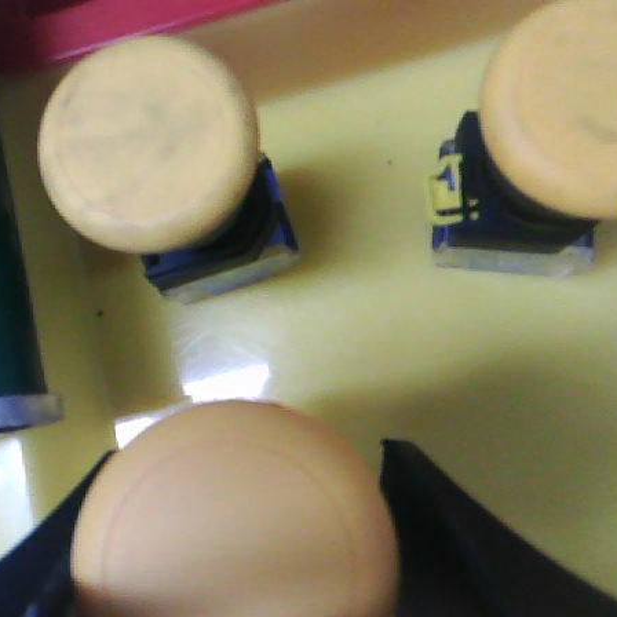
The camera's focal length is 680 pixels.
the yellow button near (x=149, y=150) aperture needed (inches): 1.5
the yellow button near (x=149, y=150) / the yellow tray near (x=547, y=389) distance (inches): 4.8
